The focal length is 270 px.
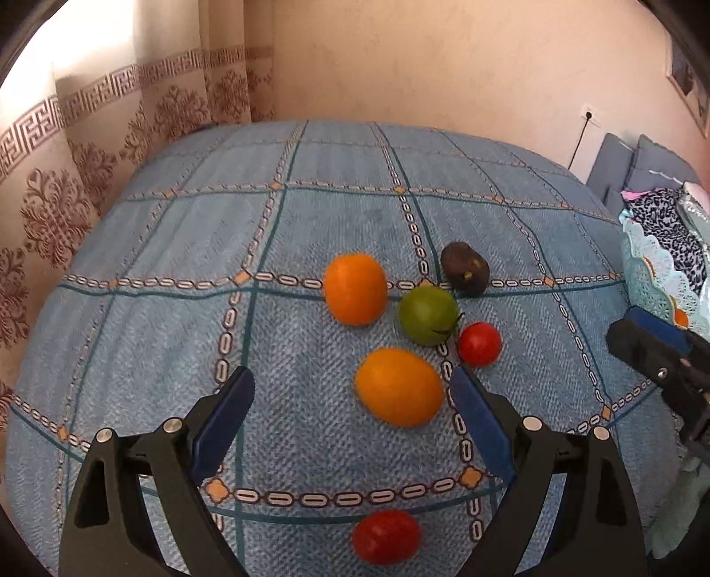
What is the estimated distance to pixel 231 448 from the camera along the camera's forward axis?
0.109m

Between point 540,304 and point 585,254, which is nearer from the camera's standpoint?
point 540,304

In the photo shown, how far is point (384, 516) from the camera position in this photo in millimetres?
84

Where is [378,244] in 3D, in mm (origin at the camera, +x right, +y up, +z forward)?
(21, 38, 212)

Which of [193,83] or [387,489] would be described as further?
[193,83]

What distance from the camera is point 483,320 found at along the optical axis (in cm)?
17.2

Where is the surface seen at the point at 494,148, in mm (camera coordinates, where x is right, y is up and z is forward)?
(267, 271, 410)

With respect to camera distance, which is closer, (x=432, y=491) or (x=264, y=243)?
(x=432, y=491)

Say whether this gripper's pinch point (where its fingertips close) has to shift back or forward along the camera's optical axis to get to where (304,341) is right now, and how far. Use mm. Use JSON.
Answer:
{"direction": "forward", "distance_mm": 22}

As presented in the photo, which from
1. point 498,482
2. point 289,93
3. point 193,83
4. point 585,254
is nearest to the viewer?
point 498,482

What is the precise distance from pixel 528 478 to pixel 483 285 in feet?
0.483

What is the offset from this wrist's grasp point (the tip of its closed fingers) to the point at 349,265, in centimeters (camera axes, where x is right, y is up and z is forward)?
(-0.1, 5.0, 1.6)

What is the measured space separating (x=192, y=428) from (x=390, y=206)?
235 mm

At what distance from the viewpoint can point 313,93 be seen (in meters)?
0.871

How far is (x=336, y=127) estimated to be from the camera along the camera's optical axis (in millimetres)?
397

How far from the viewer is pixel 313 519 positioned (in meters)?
0.092

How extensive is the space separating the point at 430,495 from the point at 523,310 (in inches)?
5.83

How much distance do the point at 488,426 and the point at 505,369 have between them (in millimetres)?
91

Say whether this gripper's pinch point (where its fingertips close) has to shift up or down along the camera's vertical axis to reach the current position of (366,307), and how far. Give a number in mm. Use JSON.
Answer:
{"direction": "up", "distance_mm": 27}

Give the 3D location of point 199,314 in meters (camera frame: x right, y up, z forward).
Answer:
(-0.097, -0.014, 0.154)

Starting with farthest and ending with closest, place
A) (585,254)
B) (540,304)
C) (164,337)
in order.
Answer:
(585,254) → (540,304) → (164,337)

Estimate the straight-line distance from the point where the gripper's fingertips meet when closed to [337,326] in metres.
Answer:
0.035

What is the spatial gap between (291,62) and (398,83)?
43.2 cm

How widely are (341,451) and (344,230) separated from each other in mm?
163

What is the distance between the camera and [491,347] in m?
0.139

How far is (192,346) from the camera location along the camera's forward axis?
14.0 cm

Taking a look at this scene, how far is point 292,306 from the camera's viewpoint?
16.5 centimetres
